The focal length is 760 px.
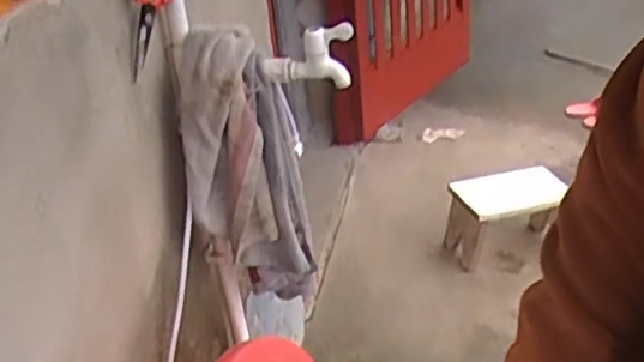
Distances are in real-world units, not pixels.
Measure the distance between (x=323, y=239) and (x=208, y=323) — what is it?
1.051 metres

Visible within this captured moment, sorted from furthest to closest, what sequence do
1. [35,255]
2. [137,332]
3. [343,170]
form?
[343,170]
[137,332]
[35,255]

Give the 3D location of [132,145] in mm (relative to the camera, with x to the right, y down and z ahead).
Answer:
(-222, -41, 896)

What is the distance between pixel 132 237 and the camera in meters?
0.920

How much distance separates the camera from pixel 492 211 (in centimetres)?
212.3

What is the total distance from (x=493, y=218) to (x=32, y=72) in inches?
63.60

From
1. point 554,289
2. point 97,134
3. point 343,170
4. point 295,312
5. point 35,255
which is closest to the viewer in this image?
point 554,289

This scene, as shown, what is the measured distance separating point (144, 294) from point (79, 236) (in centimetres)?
15.4

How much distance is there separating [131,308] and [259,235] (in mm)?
213

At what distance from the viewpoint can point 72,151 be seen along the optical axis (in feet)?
2.639

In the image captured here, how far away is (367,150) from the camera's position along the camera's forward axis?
2818 mm

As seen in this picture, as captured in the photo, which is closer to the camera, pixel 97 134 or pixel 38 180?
pixel 38 180

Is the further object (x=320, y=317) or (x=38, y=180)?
(x=320, y=317)

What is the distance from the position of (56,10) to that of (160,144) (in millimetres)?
259

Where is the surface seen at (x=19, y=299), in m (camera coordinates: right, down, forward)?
(-0.277, 0.108, 0.705)

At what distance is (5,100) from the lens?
2.268ft

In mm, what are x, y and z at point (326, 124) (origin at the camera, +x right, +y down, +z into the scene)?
(17, -204, 2730)

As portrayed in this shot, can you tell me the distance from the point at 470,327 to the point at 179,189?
106.0 centimetres

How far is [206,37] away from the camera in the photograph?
0.969 meters

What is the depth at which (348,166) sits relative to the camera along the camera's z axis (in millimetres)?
2643

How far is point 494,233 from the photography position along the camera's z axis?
6.999 feet

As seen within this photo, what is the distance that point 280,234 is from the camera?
1.085 m

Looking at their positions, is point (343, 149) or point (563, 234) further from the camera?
point (343, 149)
